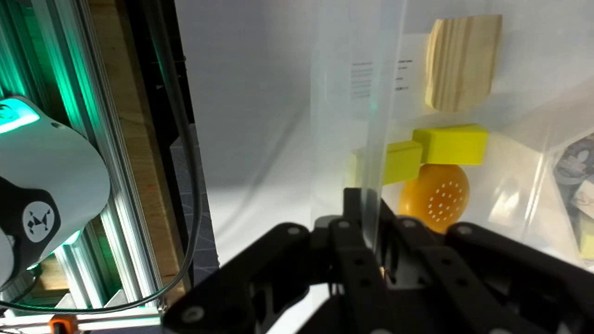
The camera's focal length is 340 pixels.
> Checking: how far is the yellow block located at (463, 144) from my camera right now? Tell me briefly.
Its depth is about 25.2cm.
